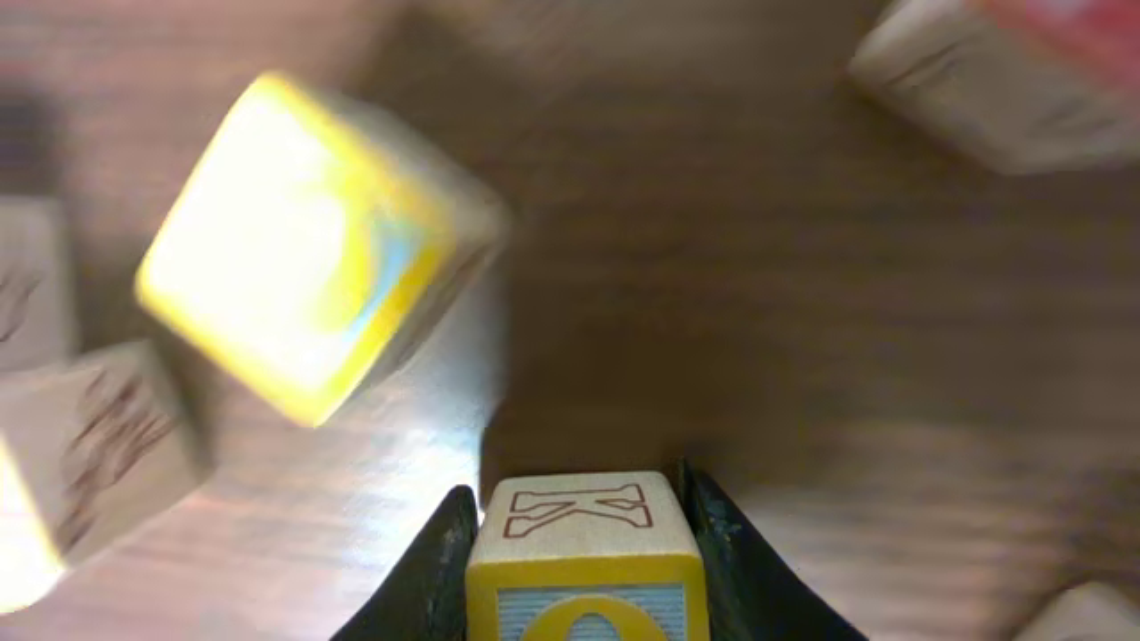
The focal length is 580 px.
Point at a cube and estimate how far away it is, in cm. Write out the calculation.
Position in the image: (583, 567)
Edges: (471, 556), (699, 556)
Size in the image = 699 - 471 = 228 px
Physical size ≈ 2.8 cm
Depth = focal length × physical size / size in the image = 580 × 2.8 / 228 = 7.1 cm
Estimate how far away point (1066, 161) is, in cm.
7.7
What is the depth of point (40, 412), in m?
0.084
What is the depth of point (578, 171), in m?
0.089
